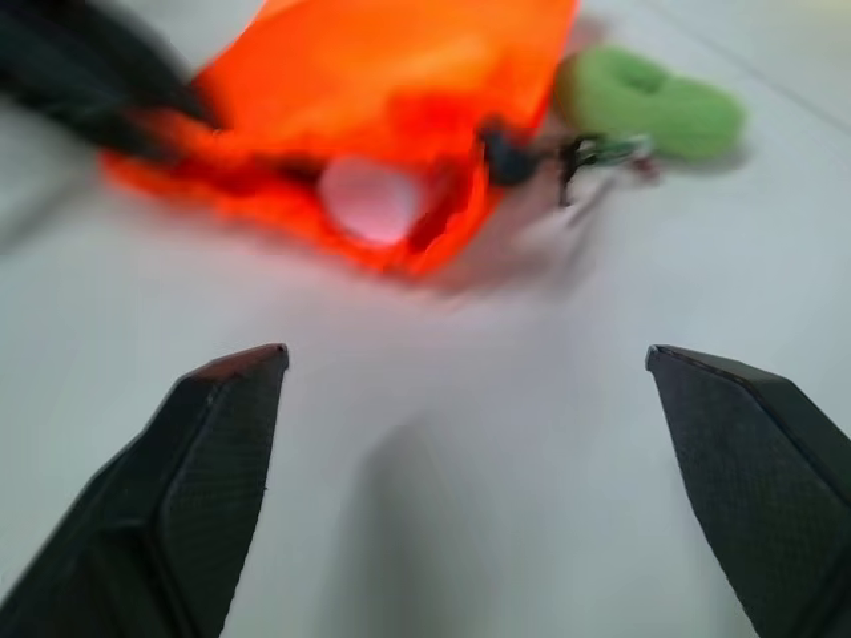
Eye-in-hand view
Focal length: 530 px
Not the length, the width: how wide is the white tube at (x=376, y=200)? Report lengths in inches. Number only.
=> 0.9
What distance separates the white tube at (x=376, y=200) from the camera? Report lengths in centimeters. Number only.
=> 15.1
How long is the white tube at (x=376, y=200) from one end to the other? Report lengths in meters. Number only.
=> 0.031
